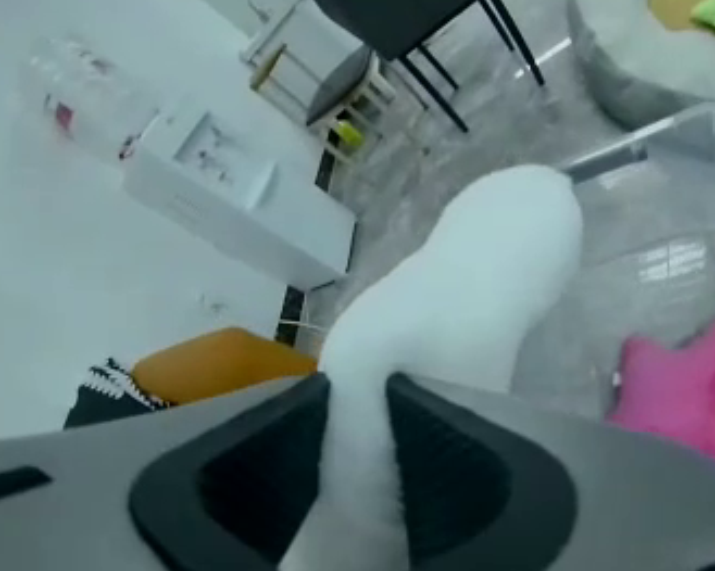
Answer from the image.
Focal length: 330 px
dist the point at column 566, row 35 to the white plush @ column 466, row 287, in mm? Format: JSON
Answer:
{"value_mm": 1373}
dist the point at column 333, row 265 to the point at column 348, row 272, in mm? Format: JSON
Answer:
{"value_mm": 78}
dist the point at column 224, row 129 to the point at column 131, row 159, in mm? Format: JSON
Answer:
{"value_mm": 321}
